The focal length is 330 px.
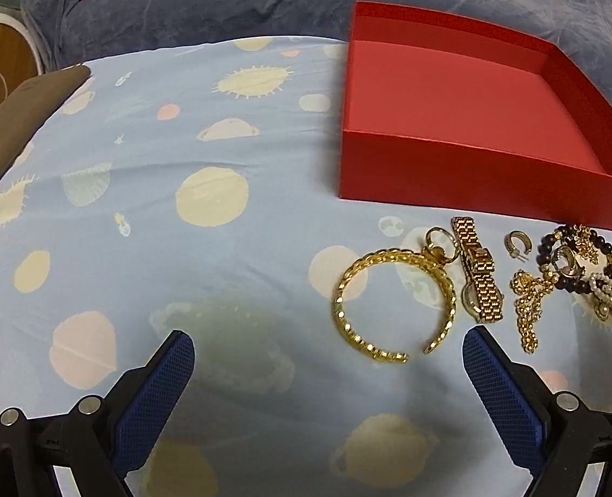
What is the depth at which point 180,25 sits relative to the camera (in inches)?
25.51

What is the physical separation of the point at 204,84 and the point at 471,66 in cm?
27.1

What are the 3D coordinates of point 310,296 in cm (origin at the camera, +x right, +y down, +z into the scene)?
(0.2, 2.3, 15.8)

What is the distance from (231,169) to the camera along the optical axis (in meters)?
0.203

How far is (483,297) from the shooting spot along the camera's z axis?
5.84 inches

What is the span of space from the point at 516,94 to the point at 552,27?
583 mm

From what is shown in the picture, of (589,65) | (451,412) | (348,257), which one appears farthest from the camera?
(589,65)

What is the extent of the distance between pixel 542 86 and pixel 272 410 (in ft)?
1.315

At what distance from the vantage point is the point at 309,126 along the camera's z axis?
22.5 centimetres

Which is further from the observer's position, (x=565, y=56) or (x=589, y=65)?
(x=589, y=65)

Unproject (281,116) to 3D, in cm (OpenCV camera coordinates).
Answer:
(-1.9, -9.6, 23.2)

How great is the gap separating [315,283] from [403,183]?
7.1 centimetres

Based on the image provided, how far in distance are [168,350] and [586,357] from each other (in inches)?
7.93

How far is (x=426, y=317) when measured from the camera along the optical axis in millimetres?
150

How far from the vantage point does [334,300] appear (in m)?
0.155

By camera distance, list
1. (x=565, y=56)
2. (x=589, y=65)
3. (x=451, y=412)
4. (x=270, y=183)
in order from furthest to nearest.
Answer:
(x=589, y=65) > (x=565, y=56) > (x=270, y=183) > (x=451, y=412)

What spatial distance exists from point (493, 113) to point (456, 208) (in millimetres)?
131

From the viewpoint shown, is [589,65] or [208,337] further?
[589,65]

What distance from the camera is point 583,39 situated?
48.7 cm

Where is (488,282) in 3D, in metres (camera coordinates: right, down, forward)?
(0.093, 0.018, 0.153)

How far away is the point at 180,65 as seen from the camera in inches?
11.19

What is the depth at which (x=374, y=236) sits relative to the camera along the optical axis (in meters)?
0.175

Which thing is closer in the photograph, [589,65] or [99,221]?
[99,221]
